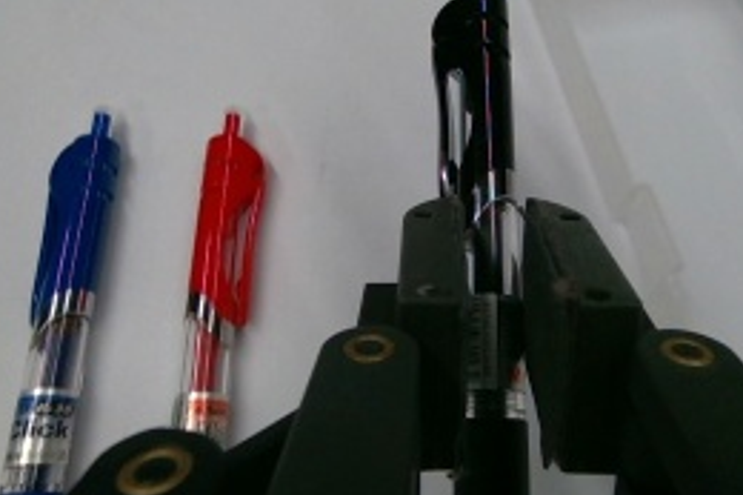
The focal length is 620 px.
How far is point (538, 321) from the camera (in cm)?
8.3
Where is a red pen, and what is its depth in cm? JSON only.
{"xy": [232, 181], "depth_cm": 15.9}
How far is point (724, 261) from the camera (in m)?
0.16
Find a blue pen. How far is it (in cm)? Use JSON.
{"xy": [81, 175], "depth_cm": 15.8}
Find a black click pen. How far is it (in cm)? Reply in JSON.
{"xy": [472, 18], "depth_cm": 11.2}
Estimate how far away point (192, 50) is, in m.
0.19
